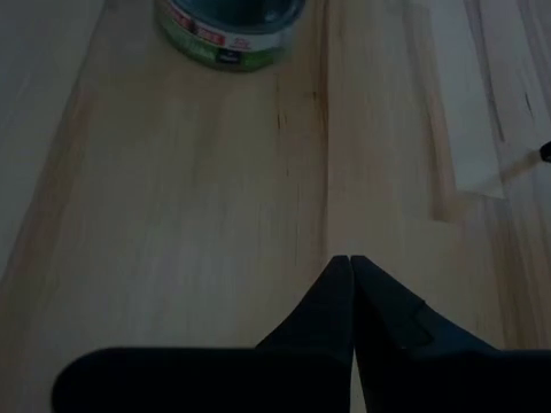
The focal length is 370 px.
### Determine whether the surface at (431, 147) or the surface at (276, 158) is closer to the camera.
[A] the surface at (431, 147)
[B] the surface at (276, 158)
[B] the surface at (276, 158)

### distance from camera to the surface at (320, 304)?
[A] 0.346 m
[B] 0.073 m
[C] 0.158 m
[B] 0.073 m

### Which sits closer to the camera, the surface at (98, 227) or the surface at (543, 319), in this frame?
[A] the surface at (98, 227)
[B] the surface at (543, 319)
[A] the surface at (98, 227)

